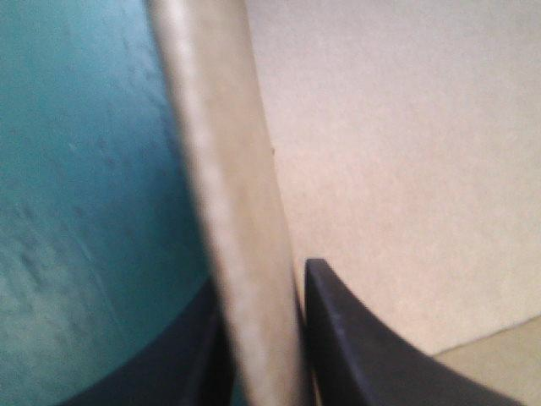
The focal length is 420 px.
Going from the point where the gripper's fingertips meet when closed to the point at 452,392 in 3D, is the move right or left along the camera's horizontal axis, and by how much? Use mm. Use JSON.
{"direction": "right", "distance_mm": 24}

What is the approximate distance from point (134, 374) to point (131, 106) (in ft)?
0.39

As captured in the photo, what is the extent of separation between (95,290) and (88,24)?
10.4cm

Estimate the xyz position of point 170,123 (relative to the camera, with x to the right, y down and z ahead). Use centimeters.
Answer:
(-3.8, -2.3, 16.6)

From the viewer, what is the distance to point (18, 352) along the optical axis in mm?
165

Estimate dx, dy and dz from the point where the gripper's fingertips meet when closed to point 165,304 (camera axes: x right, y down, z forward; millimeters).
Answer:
(-43, 19, 52)

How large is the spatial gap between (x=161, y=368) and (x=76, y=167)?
0.12m

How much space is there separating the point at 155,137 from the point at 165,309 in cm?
7.1

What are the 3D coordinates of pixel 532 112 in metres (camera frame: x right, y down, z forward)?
(0.117, -0.031, 0.186)

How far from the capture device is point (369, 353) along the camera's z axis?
0.07 metres

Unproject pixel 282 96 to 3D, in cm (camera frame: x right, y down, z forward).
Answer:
(0.6, -3.5, 17.1)

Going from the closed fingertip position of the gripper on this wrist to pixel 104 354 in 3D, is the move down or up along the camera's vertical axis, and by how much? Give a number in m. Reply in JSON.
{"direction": "down", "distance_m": 0.038}

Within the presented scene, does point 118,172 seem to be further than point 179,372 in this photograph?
Yes

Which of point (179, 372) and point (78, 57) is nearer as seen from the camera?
point (179, 372)

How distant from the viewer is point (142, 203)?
0.548ft

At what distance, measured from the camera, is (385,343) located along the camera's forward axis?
0.246 ft

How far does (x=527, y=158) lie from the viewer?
19.0 centimetres

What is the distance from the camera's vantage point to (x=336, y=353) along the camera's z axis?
75mm

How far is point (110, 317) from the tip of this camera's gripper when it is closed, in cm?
8.5

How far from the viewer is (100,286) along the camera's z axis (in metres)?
0.17

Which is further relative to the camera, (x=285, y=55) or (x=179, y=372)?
(x=285, y=55)

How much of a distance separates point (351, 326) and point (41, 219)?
0.433 ft

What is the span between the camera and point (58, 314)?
16.5cm

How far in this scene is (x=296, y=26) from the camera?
16.9cm
